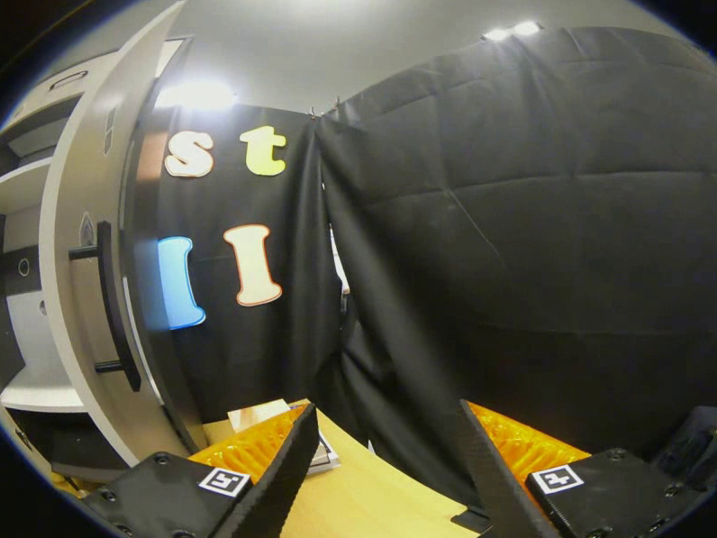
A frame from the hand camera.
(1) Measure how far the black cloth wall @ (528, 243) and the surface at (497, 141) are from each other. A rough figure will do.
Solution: ~11 in.
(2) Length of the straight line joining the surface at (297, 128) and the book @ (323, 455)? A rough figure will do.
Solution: ~53 in.
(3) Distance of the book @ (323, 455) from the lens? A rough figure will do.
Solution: ~21 in.
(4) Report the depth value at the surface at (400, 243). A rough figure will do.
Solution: ~32 in.
